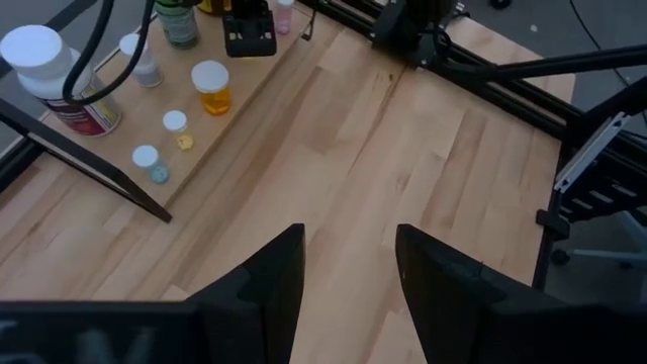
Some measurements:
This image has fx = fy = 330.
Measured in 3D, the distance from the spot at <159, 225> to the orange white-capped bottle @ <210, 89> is 196 mm.
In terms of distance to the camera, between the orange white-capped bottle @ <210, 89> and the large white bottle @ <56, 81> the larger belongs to the orange white-capped bottle.
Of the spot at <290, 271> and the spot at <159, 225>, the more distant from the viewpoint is the spot at <159, 225>.
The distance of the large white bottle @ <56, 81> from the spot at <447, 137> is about 552 mm.
